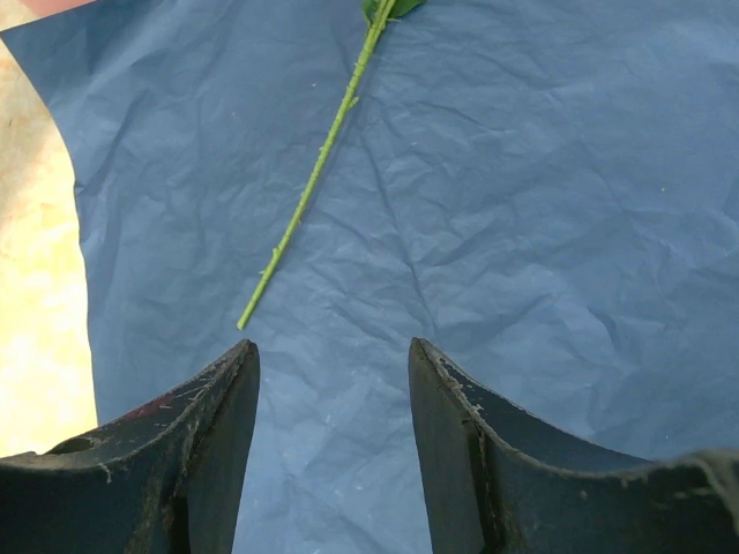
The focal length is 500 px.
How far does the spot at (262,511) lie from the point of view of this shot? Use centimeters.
Close to 31.9 cm.

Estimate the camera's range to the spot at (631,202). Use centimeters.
Somewhere near 29.7 cm.

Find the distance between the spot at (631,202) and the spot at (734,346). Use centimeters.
Somewhere around 9.4 cm.

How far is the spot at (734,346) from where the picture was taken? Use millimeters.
About 259 mm from the camera.

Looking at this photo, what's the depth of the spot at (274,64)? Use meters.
0.404 m, roughly.

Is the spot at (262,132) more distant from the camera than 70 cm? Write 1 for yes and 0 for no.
0

